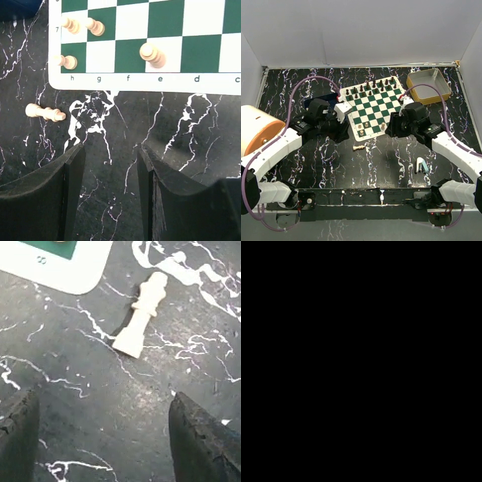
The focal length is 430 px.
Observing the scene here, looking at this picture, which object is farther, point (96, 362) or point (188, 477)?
point (96, 362)

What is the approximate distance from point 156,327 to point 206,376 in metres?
0.05

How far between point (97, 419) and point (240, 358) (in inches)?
4.05

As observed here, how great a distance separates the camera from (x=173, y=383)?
281 millimetres

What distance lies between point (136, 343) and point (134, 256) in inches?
2.19

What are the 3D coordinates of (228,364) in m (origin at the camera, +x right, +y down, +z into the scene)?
(0.071, 0.002, 0.287)

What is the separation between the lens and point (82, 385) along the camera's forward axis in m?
0.27

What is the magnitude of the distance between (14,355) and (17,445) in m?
0.16

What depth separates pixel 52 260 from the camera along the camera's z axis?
0.858 ft

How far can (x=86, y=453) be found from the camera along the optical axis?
273mm

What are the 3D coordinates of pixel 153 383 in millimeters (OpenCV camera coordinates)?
(21, 14, 278)

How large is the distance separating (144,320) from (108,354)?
0.102 feet

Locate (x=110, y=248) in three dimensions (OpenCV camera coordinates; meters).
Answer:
(-0.006, -0.071, 0.269)

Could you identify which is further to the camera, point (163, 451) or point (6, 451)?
point (163, 451)

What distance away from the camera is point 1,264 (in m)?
0.26

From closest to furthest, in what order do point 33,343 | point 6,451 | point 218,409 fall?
1. point 6,451
2. point 33,343
3. point 218,409

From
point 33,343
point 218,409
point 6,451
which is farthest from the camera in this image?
point 218,409

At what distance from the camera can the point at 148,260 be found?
274 millimetres

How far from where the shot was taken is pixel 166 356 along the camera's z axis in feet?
0.91

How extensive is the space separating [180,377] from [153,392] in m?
0.02

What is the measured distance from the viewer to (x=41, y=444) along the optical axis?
267mm

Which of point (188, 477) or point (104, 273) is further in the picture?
point (104, 273)

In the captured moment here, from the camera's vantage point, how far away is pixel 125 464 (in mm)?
278
